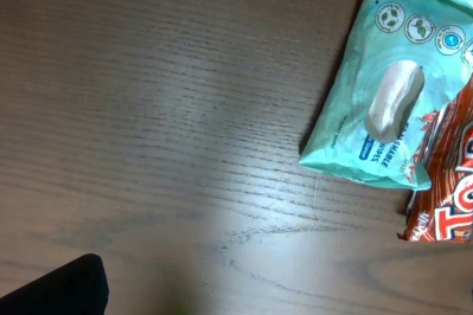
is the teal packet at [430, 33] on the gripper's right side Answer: yep
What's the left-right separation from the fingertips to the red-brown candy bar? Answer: right: 102 mm
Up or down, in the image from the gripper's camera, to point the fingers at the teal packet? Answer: up
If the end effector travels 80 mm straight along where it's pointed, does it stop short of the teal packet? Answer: yep
